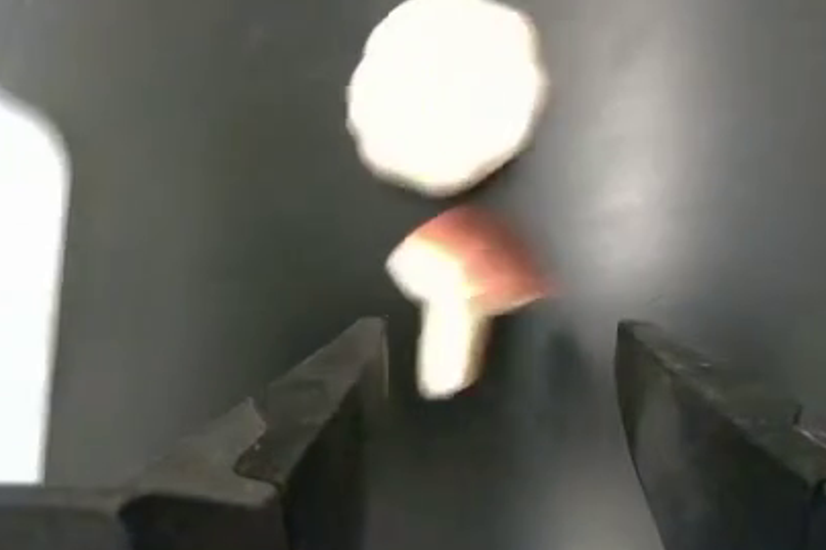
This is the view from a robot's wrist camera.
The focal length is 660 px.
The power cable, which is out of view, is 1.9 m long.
Input: I need to point straight at the mushroom at <459, 297>. How much left/right, how much up/down? Give it in cm. Tell me briefly.
Output: About 0.7 cm left and 0.0 cm up.
Input: Estimate the camera's range to the mushroom at <459, 297>. Give it in cm. Tell me briefly.
Output: About 12.6 cm from the camera.
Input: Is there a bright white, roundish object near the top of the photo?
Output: Yes, there is.
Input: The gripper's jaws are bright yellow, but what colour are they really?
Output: Black
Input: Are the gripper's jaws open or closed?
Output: The gripper's jaws are open.
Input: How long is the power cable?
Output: 1.9 m
